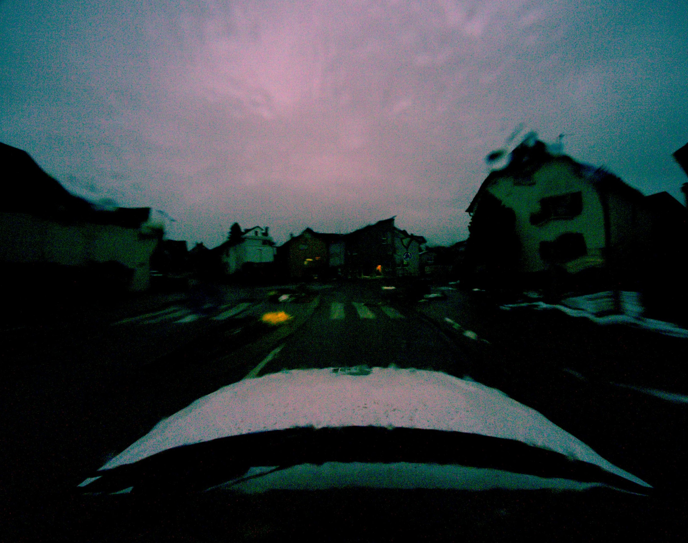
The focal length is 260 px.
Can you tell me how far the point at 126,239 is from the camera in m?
19.6

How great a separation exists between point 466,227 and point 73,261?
27.9 metres

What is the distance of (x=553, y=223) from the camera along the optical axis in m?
16.6

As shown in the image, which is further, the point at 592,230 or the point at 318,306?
the point at 592,230

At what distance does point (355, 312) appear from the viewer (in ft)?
30.7

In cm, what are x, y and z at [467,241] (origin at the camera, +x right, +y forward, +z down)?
(853, 1855, -205)

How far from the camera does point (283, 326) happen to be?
6503mm

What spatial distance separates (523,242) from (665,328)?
14386 mm

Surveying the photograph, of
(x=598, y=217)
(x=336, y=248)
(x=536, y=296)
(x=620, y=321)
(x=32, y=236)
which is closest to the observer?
(x=620, y=321)

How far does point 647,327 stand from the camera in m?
5.55

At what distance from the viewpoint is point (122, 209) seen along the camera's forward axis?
21868 mm

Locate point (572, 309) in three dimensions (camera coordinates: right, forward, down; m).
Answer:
(6.90, 7.94, 1.21)

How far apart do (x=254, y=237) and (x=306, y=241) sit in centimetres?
1798

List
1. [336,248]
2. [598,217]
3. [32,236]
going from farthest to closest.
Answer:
[336,248]
[32,236]
[598,217]

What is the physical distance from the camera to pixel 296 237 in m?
58.4

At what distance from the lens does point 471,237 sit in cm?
1817

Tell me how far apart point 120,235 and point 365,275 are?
3243cm

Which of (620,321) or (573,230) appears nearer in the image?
(620,321)

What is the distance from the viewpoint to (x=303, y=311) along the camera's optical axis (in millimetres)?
9551

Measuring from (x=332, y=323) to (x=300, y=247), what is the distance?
172 ft

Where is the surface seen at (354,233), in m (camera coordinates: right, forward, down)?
(0.98, 44.61, -6.25)

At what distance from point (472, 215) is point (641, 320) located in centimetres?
1331
